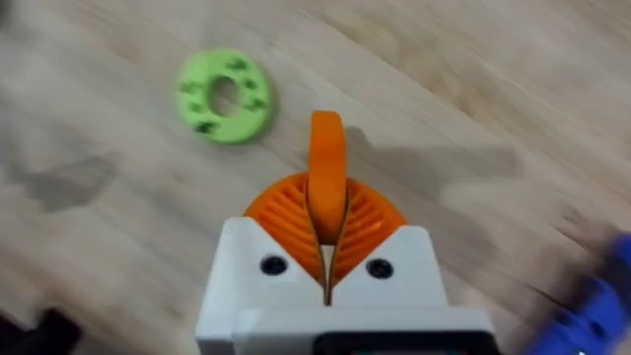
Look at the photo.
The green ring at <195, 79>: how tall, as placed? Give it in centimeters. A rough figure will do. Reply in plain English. It stands 2 centimetres high.
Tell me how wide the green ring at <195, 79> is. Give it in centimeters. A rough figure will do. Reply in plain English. Somewhere near 9 centimetres.
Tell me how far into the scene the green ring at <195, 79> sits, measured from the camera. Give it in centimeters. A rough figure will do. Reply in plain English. About 34 centimetres.
